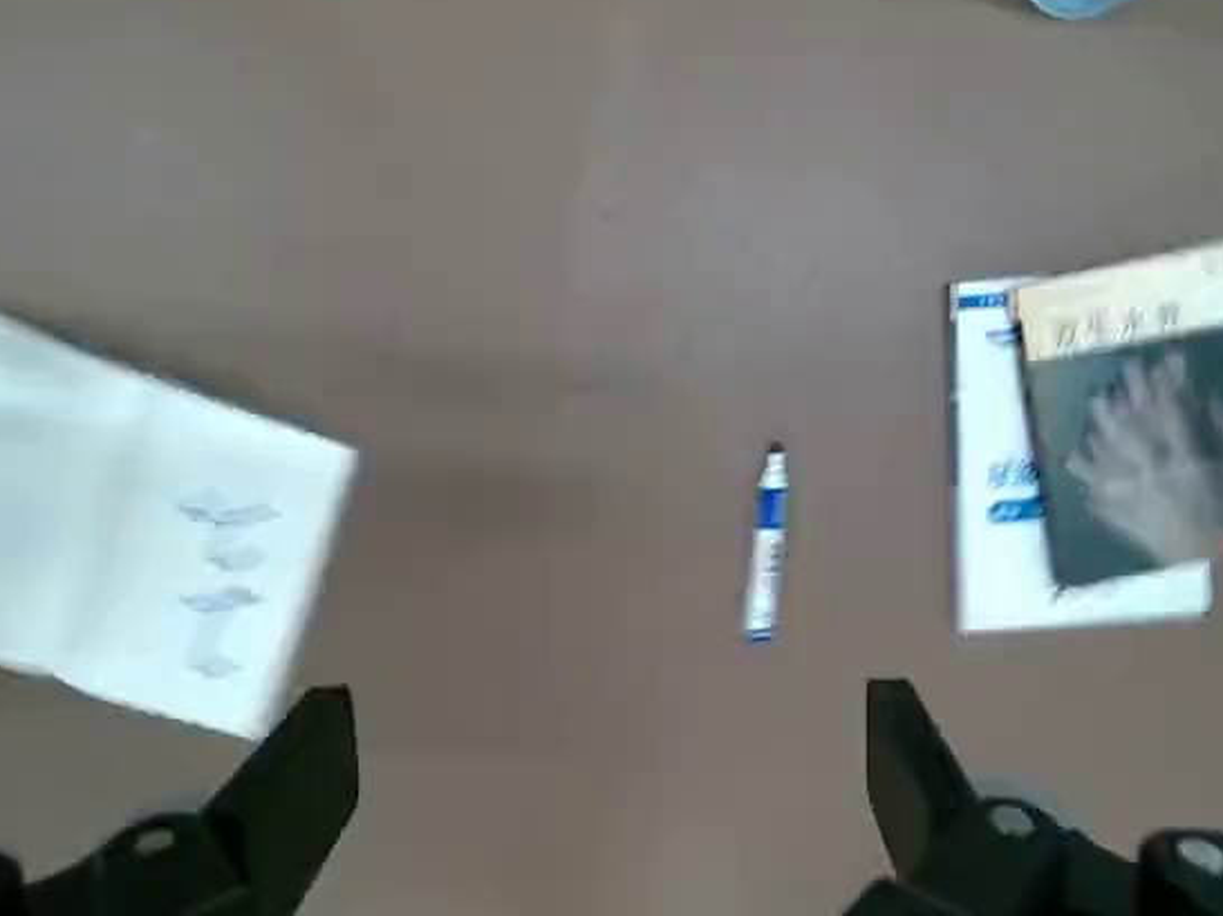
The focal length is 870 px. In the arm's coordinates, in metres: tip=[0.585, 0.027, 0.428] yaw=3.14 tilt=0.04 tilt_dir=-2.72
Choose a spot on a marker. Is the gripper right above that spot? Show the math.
Marker: pixel (769, 522)
Where the gripper would land: (630, 401)
Offset right in the image ~ 0.092 m
Offset up in the image ~ -0.082 m
Image right, in the arm's axes = (cos(yaw), sin(yaw)) = (cos(3.14), sin(3.14)) = (-1.000, 0.002)
Image up, in the arm's axes = (-sin(yaw), cos(yaw)) = (-0.002, -1.000)
Move = offset right * image right + offset up * image up = 0.092 * (-1.000, 0.002) + (-0.082) * (-0.002, -1.000) = (-0.092, 0.082) m
New position = tip + move = (0.585, 0.027) + (-0.092, 0.082) = (0.493, 0.109) m
Length of the move = sqrt((-0.092)**2 + 0.082**2) = 0.123 m
Lined up (within 0.02 m)? 0.123 >= 0.02, so no
